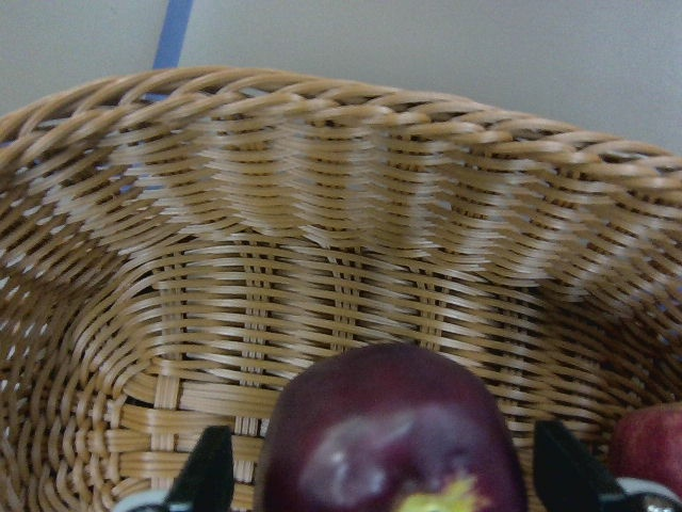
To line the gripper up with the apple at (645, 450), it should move 81 mm right and 1 mm down.
